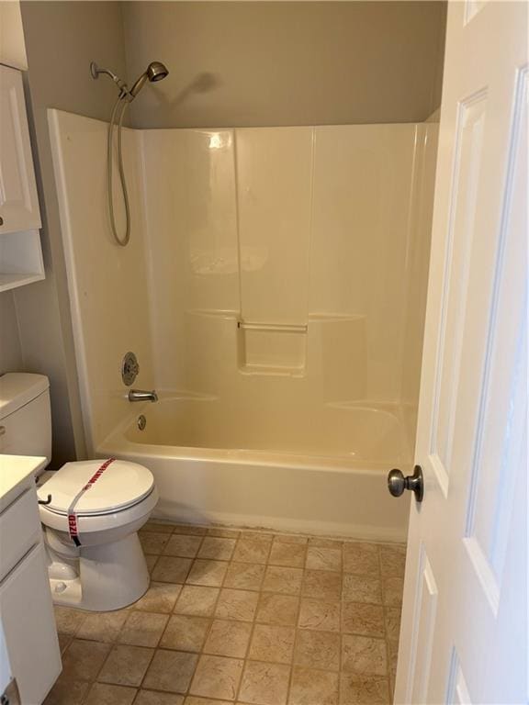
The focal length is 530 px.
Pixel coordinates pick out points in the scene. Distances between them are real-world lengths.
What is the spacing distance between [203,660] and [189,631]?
0.14 m

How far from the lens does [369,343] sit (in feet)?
9.20

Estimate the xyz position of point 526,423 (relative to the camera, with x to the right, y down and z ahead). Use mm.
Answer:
(274, 74, 558)

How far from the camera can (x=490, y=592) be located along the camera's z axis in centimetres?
66

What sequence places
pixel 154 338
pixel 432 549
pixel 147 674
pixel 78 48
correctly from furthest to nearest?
pixel 154 338, pixel 78 48, pixel 147 674, pixel 432 549

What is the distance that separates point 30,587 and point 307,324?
1.84 m

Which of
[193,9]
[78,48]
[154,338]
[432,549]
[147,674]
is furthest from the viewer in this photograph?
[154,338]

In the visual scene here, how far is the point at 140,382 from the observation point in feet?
9.37

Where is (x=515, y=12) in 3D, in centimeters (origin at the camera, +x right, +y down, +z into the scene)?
(28, -38, 59)

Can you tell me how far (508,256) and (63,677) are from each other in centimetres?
180

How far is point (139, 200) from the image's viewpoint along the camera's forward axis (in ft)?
9.13

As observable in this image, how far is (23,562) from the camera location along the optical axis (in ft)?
4.44

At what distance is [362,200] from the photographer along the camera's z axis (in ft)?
8.63

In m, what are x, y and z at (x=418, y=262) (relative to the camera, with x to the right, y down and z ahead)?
(0.70, -0.41, 2.42)

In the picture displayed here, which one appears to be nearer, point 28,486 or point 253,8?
point 28,486

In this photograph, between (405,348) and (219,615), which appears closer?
(219,615)

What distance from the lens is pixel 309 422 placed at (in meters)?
2.93

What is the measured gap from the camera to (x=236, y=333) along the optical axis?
9.56 feet

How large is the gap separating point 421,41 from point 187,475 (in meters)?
2.24

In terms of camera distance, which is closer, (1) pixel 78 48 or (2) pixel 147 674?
(2) pixel 147 674

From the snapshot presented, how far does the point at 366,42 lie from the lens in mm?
2488

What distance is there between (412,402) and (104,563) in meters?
1.46

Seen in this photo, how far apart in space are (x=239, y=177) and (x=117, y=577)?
6.28 feet
